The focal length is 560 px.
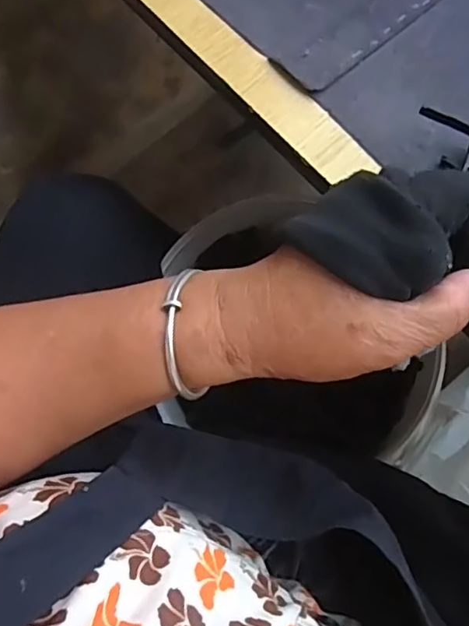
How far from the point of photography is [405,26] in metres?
0.352

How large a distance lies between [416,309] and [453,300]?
1.7 cm

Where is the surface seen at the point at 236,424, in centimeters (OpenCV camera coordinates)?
(0.3, 11.5, 58.4)

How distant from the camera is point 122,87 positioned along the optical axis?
0.759 metres

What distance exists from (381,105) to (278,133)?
67mm

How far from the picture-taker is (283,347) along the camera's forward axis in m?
0.223

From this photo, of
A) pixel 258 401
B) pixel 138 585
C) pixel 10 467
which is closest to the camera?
pixel 138 585

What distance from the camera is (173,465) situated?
0.961 feet

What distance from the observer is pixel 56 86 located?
0.693m

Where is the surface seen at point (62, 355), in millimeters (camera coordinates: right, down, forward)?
(-74, 18, 249)

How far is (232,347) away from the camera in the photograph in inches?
9.09

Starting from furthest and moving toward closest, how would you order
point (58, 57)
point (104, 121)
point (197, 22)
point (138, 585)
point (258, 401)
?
point (104, 121), point (58, 57), point (258, 401), point (197, 22), point (138, 585)

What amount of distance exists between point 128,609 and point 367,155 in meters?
0.265

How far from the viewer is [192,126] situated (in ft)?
2.920

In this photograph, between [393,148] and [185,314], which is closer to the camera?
[185,314]

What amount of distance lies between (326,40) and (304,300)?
0.222m

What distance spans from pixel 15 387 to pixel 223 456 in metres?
0.124

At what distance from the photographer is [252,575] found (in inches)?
10.57

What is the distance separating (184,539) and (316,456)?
308 millimetres

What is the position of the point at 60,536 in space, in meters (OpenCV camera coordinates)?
(-0.061, 0.078, 0.204)

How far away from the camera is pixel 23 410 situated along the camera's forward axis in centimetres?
24.9

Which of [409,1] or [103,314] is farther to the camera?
[409,1]

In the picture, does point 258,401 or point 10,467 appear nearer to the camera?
point 10,467
